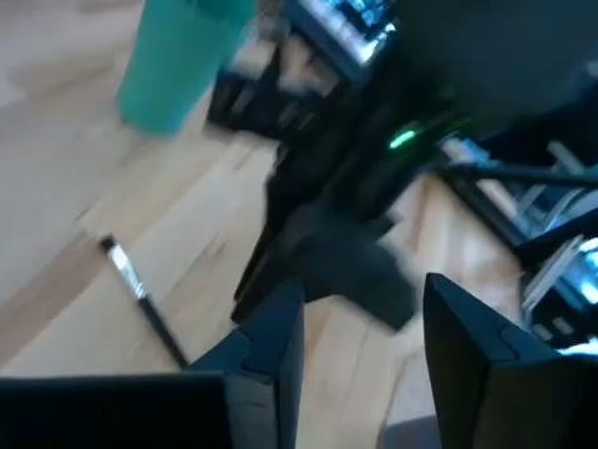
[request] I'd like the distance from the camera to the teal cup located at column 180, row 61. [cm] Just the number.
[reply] 30.4
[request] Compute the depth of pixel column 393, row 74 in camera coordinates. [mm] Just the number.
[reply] 177
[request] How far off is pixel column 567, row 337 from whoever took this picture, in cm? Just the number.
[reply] 73.4
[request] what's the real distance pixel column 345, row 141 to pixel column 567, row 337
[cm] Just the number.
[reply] 77.2
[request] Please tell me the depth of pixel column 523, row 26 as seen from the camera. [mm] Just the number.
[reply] 108
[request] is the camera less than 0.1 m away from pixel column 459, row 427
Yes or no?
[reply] Yes
